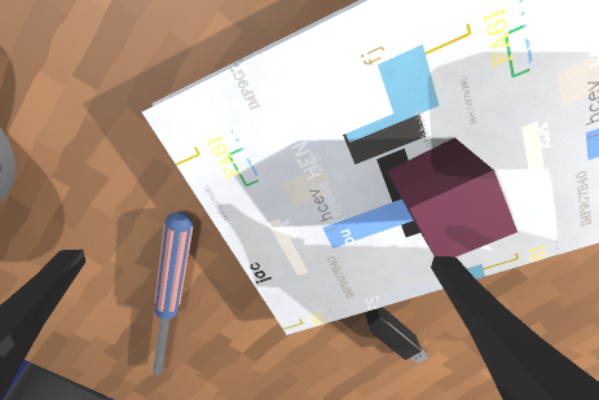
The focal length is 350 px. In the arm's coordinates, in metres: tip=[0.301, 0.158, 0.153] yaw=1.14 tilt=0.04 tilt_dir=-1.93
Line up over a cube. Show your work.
Cube: pixel (453, 200)
Spot straight below the gripper: (267, 154)
Error right in the picture ≈ 0.072 m
Error up in the picture ≈ -0.001 m
Picture right, in the arm's axes = (cos(yaw), sin(yaw)) = (cos(1.14), sin(1.14)) = (0.418, 0.909)
Picture up, in the arm's axes = (-sin(yaw), cos(yaw)) = (-0.909, 0.418)
Move = error right · picture right + error up · picture up = 0.072 · (0.418, 0.909) + (-0.001) · (-0.909, 0.418) = (0.031, 0.065) m
Target = tip + move = (0.301, 0.158) + (0.031, 0.065) = (0.332, 0.223) m
Distance to move = √(0.031² + 0.065²) = 0.072 m
Lined up already (within 0.02 m)? 0.072 ≥ 0.02, so no
